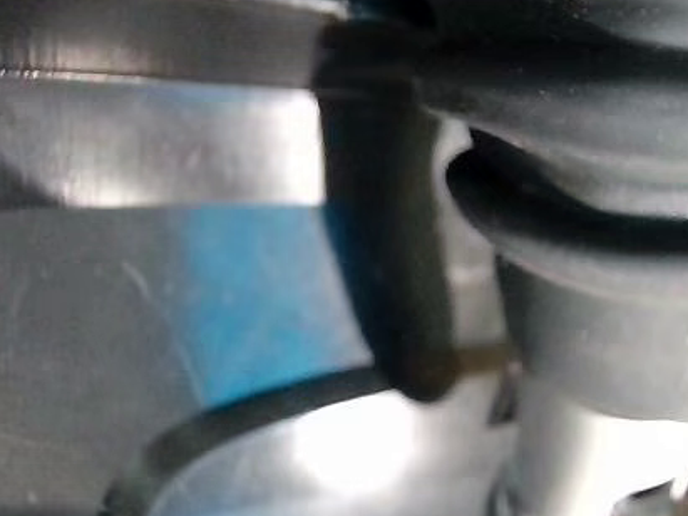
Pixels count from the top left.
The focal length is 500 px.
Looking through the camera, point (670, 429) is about 9 cm away.
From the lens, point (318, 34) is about 9 cm away.
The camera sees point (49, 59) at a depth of 9 cm.
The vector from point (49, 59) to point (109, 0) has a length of 2 cm.
